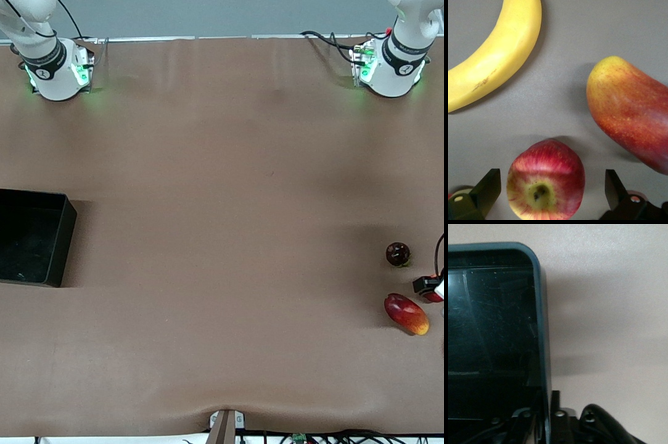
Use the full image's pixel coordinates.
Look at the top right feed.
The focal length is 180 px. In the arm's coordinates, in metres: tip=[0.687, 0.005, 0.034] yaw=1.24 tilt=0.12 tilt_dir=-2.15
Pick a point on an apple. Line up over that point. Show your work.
Apple: pixel (546, 180)
Going straight down, the gripper lands at: (552, 178)
Gap right in the picture ~ 0.000 m
Gap up in the picture ~ 0.010 m
Picture right, in the arm's axes = (cos(yaw), sin(yaw)) = (cos(1.24), sin(1.24)) = (0.325, 0.946)
Picture up, in the arm's axes = (-sin(yaw), cos(yaw)) = (-0.946, 0.325)
Move = gap right * picture right + gap up * picture up = 0.000 * (0.325, 0.946) + 0.010 * (-0.946, 0.325) = (-0.009, 0.003) m
Target = tip + move = (0.687, 0.005) + (-0.009, 0.003) = (0.678, 0.008) m
Distance to move = sqrt((-0.009)**2 + 0.003**2) = 0.009 m
Lined up to begin with (within 0.02 m)? 0.009 < 0.02, so yes
